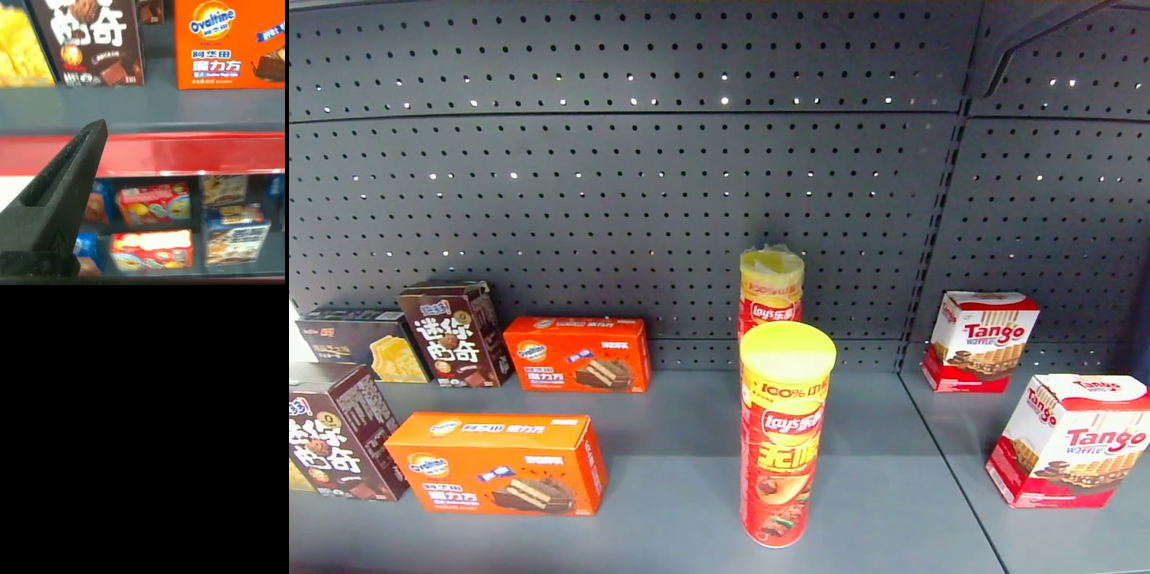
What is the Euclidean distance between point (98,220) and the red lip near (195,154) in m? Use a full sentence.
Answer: Point (98,220) and the red lip near (195,154) are 0.433m apart.
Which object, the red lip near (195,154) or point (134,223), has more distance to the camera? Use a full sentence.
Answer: Measured from the camera, the farther of the red lip near (195,154) and point (134,223) is point (134,223).
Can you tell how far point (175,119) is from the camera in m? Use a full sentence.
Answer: Along the camera's viewing axis, point (175,119) is 0.235m out.
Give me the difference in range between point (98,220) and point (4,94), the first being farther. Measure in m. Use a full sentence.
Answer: The camera's distance to point (98,220) is greater than its distance to point (4,94) by 0.302m.
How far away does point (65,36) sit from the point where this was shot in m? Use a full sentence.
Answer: Point (65,36) lies at roughly 0.251m from the camera.
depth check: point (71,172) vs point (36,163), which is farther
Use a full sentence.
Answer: Of point (71,172) and point (36,163), the more remote from the camera is point (36,163).
